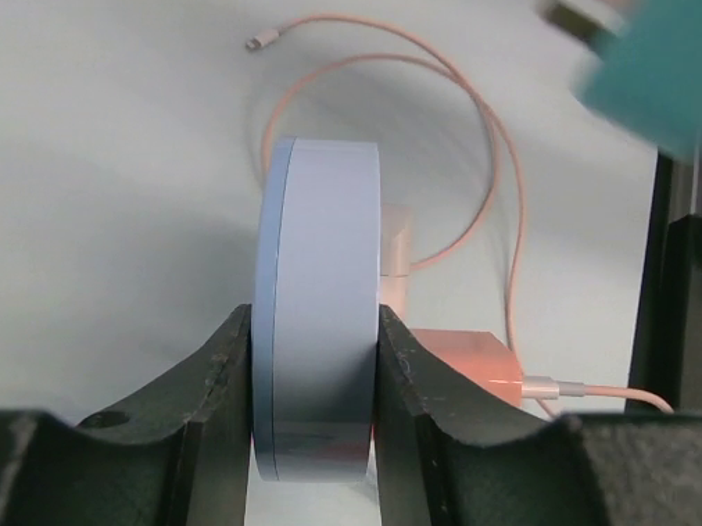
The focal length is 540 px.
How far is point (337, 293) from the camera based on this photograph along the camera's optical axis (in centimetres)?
11.9

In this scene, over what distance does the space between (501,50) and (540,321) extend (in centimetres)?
18.7

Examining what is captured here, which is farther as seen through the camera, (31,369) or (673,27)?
(31,369)

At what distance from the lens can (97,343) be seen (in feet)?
0.782

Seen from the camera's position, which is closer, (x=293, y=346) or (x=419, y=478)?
(x=419, y=478)

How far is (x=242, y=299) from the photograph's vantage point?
0.264 meters

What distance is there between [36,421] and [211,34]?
1.028 feet

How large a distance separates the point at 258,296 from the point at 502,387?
65mm

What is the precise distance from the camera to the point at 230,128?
0.954ft

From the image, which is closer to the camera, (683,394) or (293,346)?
(293,346)

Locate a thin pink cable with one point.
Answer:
(494, 154)

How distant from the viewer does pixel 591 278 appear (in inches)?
13.04

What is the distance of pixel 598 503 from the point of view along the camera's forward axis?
0.121ft

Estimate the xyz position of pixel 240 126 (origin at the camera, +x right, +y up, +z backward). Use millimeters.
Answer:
(-62, 76, -293)

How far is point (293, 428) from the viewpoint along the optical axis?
0.122 m

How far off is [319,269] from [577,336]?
0.793 feet

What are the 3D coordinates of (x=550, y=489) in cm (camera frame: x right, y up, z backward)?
(1.6, -1.8, -4.4)

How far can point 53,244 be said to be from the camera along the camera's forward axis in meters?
0.246

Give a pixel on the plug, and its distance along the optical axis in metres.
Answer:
(688, 50), 0.110 metres
